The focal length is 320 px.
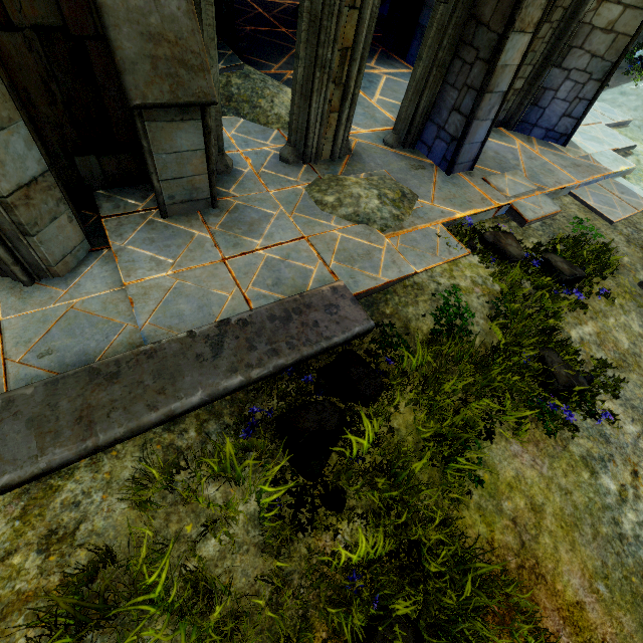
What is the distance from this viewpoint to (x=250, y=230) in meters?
4.13

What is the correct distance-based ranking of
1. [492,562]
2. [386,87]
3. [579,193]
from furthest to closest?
[386,87] → [579,193] → [492,562]

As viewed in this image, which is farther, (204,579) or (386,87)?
(386,87)

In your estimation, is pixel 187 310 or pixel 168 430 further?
pixel 187 310

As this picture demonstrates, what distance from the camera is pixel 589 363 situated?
14.3 ft

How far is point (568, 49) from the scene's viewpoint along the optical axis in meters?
6.46

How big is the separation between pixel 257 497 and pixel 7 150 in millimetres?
3296

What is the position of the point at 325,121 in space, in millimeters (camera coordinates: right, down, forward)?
(53, -2998, 4809)

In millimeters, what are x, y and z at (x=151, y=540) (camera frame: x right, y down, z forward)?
(-1140, 1463, 2152)

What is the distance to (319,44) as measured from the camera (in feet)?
13.2

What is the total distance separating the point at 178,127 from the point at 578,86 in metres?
8.34

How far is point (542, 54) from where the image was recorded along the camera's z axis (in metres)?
6.57

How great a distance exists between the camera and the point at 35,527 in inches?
89.2

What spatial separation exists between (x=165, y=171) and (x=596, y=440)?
582 cm

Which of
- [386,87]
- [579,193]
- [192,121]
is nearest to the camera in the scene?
[192,121]

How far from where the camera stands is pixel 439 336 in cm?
388

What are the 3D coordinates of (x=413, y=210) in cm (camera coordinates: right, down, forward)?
(144, -174, 505)

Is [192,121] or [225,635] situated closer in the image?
[225,635]

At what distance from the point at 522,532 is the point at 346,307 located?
8.84 feet

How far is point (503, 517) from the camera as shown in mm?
2975

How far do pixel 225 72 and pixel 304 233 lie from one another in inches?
169

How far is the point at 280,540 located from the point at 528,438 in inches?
113

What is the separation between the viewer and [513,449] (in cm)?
341
